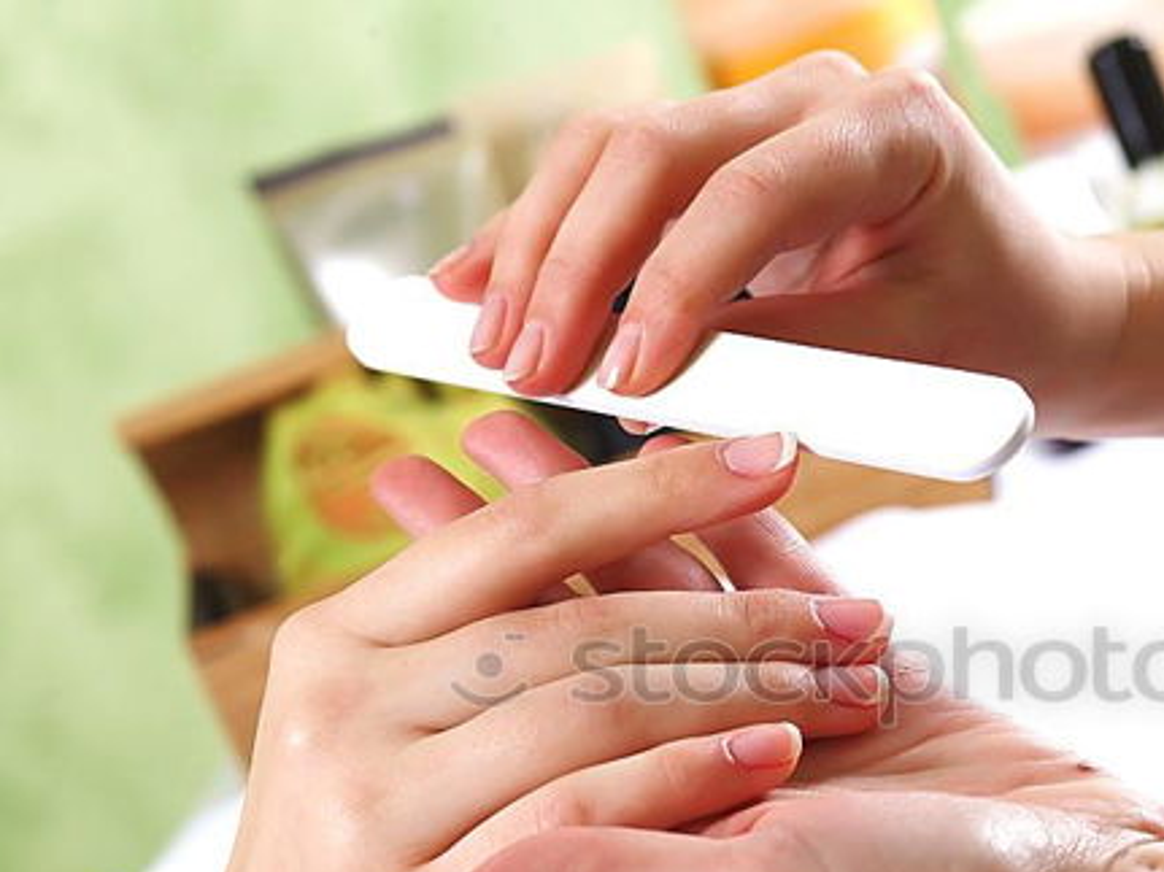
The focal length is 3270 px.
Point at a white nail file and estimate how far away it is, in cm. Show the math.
Location: (738, 390)
Edge pixels: (349, 330), (1030, 433)
Size in pixels = √((1030 - 349)² + (433 - 330)²) = 689 px
Actual size ≈ 15.5 cm
Depth = focal length × actual size / size in pixels = 3270 × 15.5 / 689 = 73.6 cm
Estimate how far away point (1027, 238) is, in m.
0.868
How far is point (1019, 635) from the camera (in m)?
0.988
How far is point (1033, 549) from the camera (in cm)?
102.9
